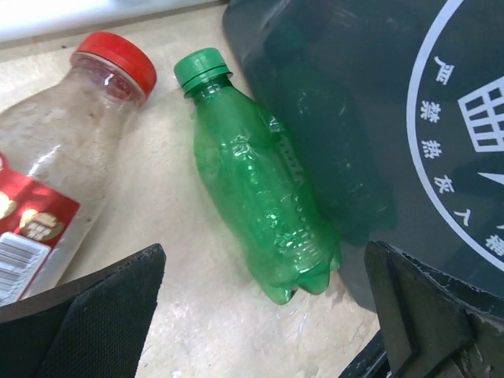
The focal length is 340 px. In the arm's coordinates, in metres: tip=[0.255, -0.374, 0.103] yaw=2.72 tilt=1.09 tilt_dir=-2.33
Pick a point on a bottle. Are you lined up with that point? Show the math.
Bottle: at (250, 168)
Spot straight below the gripper: (200, 245)
Offset right in the picture ≈ 0.010 m
Offset up in the picture ≈ 0.044 m
Picture right, in the arm's axes = (cos(yaw), sin(yaw)) = (cos(2.72), sin(2.72)) = (-0.912, 0.409)
Picture up, in the arm's axes = (-sin(yaw), cos(yaw)) = (-0.409, -0.912)
Move = offset right × picture right + offset up × picture up = 0.010 × (-0.912, 0.409) + 0.044 × (-0.409, -0.912) = (-0.027, -0.036) m
New position = tip + move = (0.255, -0.374) + (-0.027, -0.036) = (0.228, -0.410) m
Length of the move = √((-0.027)² + (-0.036)²) = 0.045 m
Lined up (within 0.02 m)? 0.045 ≥ 0.02, so no
